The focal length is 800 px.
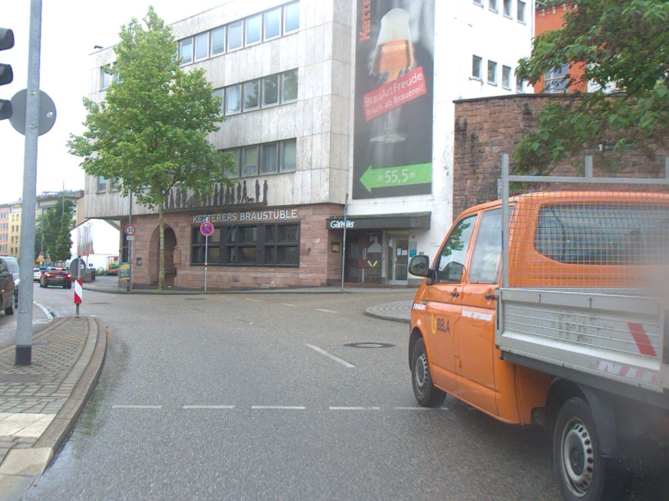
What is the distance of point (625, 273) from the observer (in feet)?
18.1

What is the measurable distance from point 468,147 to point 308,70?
9799 mm

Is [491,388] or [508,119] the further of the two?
[508,119]

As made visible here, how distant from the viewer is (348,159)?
38386 mm

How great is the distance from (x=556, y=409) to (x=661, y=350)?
167 centimetres

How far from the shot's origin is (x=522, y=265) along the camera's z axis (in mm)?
6365

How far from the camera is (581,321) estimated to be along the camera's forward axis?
4.72 m

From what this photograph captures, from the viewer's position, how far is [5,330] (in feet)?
55.7

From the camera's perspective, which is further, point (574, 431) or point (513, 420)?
point (513, 420)

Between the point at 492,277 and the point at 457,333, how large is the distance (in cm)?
88

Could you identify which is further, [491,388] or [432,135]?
[432,135]

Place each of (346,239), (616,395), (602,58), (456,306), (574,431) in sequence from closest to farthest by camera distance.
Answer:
(616,395), (574,431), (456,306), (602,58), (346,239)

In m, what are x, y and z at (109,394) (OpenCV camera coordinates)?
(-2.51, 1.53, 8.81)

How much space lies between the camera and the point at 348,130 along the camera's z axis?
38.4 metres

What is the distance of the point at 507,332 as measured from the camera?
19.2 ft

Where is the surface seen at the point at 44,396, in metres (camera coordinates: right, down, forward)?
(-2.97, 1.43, 8.07)

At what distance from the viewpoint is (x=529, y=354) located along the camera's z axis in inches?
210

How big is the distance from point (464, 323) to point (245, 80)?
122 feet

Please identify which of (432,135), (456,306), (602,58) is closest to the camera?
(456,306)

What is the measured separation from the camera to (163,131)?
1490 inches

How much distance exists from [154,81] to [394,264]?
48.3 feet

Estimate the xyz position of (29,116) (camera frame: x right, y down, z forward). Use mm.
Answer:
(-3874, -1619, 9962)

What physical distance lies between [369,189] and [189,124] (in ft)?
33.3
